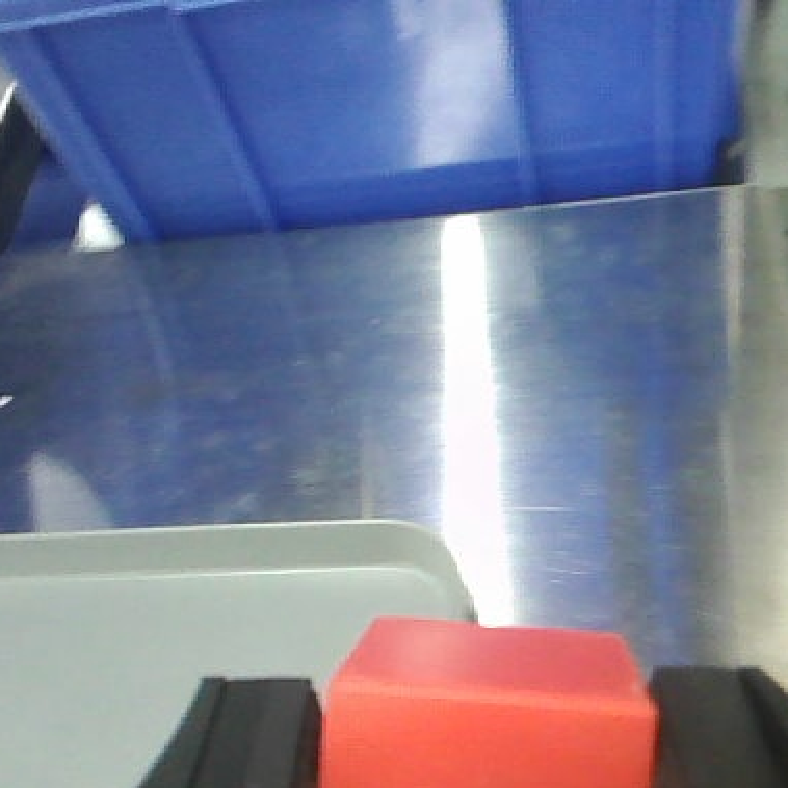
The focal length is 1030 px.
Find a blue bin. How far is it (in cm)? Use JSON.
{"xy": [204, 115], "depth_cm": 46.5}
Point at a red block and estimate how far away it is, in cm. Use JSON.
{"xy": [487, 759], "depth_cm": 10.2}
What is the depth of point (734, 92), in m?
0.484
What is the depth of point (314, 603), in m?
0.363
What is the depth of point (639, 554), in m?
0.361
